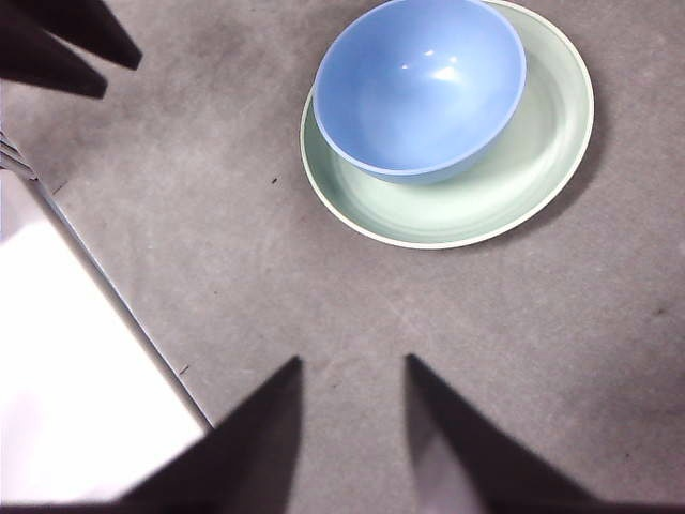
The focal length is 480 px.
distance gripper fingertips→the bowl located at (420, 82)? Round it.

12 inches

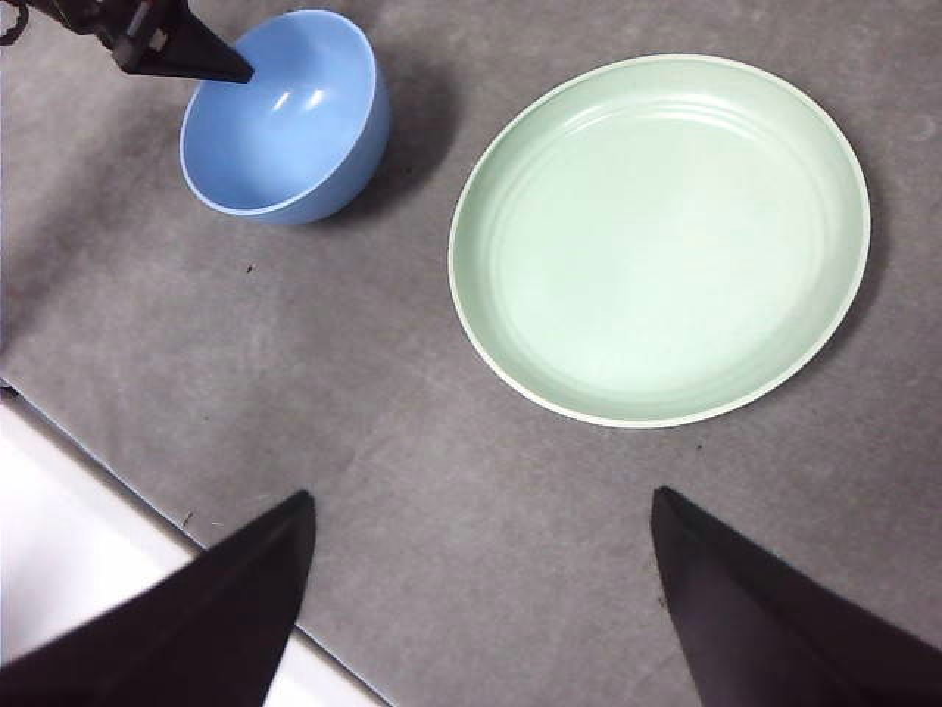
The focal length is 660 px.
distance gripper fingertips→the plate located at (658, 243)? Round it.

10 inches

